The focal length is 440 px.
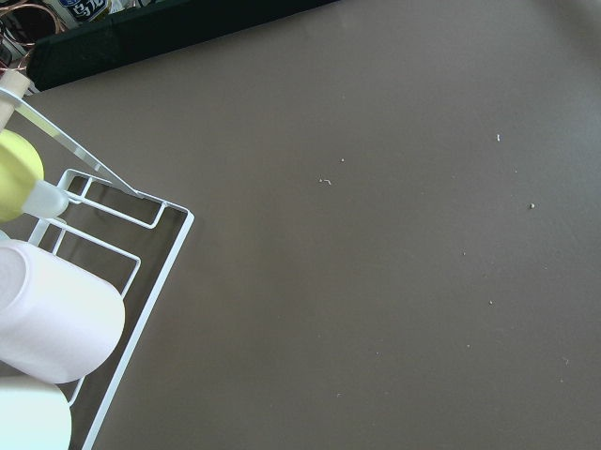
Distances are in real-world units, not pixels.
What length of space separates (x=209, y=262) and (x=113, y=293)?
10.4 cm

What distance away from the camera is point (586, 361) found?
0.349m

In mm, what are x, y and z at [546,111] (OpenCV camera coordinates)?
(232, -110, 412)

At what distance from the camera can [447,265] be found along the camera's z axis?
37.7 cm

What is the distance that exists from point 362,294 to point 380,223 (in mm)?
66

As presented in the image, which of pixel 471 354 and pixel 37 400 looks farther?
pixel 471 354

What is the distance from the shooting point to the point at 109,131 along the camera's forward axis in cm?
43.3

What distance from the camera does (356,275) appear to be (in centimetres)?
37.9

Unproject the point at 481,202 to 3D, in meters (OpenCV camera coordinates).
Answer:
(0.161, -0.022, 0.390)

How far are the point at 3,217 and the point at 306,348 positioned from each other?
0.254 meters

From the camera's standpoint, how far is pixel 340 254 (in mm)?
385

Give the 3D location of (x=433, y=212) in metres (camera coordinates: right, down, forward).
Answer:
(0.118, -0.014, 0.391)

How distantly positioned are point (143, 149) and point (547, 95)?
392 mm

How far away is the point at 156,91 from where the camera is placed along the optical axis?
0.443 meters

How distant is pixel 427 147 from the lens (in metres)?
0.408

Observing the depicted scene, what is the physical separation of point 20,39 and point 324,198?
409mm

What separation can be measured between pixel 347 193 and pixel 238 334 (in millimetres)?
158

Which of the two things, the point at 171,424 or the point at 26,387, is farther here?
the point at 171,424

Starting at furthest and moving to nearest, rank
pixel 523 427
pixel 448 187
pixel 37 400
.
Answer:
1. pixel 448 187
2. pixel 523 427
3. pixel 37 400

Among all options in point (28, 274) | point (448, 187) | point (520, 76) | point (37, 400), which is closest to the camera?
point (28, 274)

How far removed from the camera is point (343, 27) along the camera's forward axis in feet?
1.480

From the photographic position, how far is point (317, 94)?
43.1cm

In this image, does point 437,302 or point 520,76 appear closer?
point 437,302
